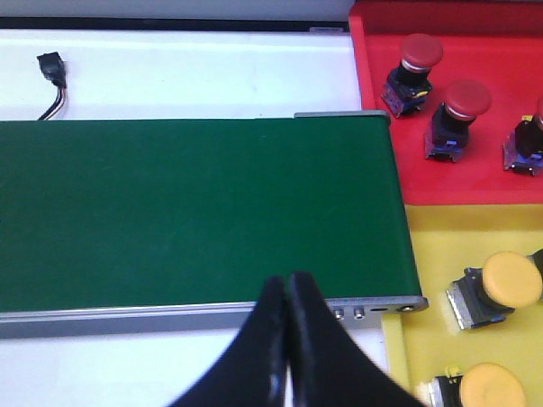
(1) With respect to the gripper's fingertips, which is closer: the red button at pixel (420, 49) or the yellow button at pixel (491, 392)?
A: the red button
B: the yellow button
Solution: B: the yellow button
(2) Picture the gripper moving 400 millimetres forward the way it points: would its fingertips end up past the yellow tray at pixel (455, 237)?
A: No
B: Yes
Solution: B: Yes
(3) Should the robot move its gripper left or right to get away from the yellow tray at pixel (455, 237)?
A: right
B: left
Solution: B: left
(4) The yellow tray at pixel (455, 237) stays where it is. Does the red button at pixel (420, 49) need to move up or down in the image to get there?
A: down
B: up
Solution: A: down
